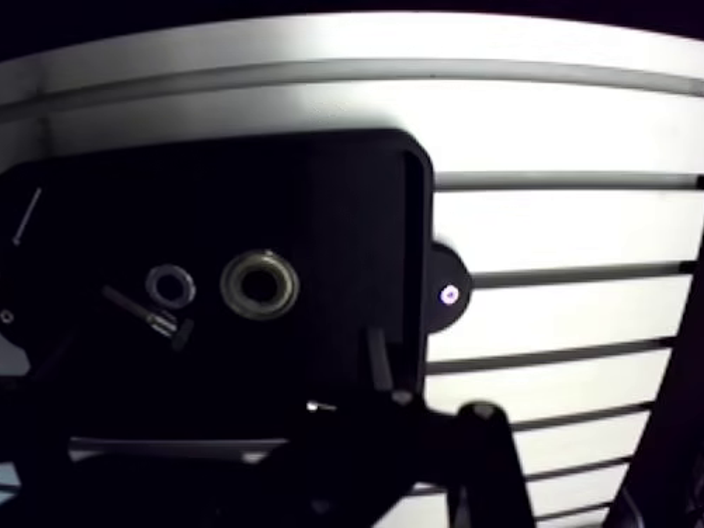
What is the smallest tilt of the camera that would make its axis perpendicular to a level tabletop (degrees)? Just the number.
25
